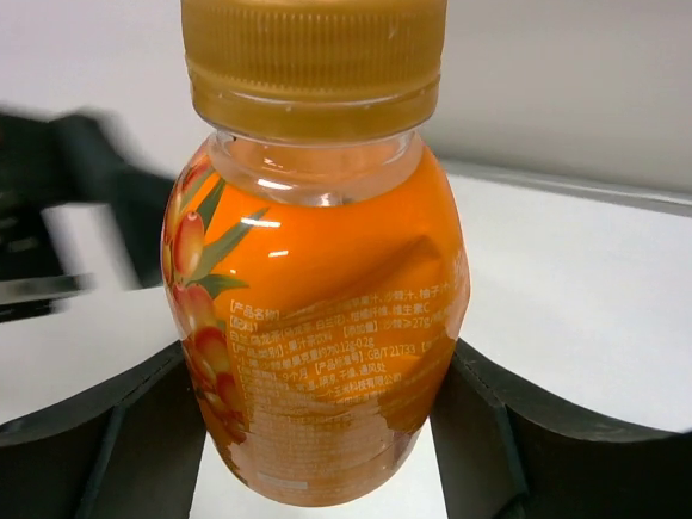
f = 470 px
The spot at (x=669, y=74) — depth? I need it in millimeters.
494 millimeters.

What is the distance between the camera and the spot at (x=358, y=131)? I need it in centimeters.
7.0 centimeters.

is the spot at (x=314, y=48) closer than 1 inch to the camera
No.

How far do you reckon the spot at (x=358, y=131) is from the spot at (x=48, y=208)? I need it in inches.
8.5 inches.

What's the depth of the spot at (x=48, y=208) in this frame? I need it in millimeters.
226 millimeters.

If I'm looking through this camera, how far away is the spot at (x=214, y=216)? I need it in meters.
0.076 meters.

